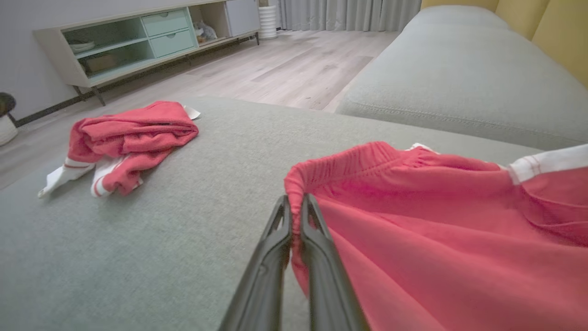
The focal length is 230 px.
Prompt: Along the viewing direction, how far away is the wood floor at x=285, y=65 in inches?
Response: 79.1 in

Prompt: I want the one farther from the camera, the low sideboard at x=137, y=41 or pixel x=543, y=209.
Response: the low sideboard at x=137, y=41

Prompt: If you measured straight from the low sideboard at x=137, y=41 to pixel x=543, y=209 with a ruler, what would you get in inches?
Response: 91.1 in

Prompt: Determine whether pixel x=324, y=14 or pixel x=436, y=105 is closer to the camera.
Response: pixel x=436, y=105

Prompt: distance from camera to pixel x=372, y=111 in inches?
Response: 19.8 in

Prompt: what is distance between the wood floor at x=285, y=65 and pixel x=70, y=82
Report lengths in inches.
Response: 63.4 in

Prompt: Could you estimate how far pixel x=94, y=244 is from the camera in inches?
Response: 8.4 in

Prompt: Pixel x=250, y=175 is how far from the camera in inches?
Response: 10.1 in

